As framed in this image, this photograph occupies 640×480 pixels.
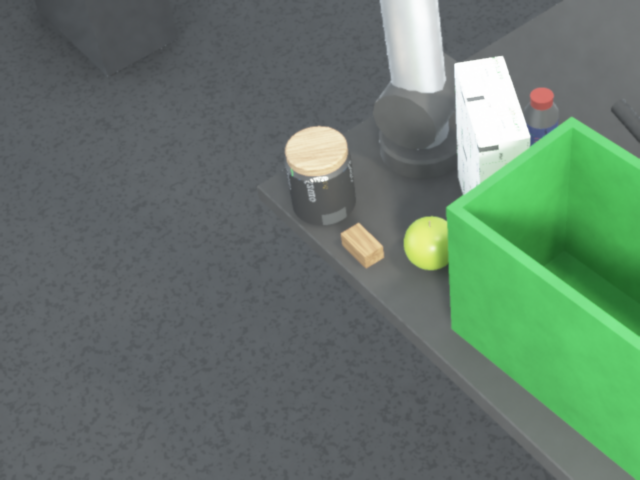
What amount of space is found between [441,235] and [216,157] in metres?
1.247

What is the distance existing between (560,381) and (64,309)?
4.435ft

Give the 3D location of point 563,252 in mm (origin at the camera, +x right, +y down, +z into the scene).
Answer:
(312, 16, 1546)

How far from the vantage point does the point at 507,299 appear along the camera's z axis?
4.366ft

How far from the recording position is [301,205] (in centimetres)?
160.2

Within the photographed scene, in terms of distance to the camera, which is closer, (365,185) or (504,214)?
(504,214)

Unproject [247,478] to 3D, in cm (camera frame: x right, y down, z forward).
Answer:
(-12.8, 42.2, 213.5)

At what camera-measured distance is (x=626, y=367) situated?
3.972ft

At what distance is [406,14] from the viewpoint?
1.486 meters

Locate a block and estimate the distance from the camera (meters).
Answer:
(362,245), 1.565 meters

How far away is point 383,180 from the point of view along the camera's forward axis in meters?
1.669

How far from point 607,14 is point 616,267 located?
0.541 metres

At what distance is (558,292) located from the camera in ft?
4.051

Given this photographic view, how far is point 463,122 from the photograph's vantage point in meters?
1.513

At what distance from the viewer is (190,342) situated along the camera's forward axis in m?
2.350

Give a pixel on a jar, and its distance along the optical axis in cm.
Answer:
(320,176), 155.5 cm

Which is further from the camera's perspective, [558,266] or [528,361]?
[558,266]

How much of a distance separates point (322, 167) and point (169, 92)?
1378 mm

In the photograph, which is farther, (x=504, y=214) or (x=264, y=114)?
(x=264, y=114)
